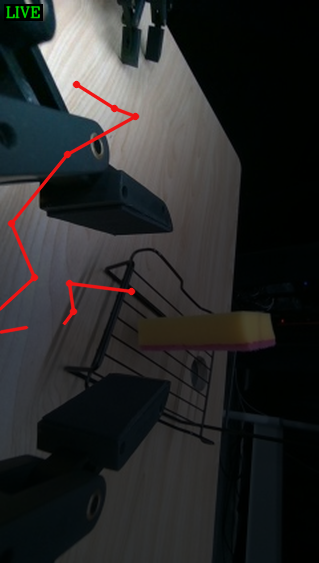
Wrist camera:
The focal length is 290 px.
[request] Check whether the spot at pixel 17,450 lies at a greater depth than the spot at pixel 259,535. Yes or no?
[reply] no
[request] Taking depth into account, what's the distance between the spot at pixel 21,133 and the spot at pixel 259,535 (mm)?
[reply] 1780 mm
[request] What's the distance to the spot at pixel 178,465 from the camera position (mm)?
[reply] 353 mm
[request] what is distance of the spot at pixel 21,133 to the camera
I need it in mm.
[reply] 48 mm
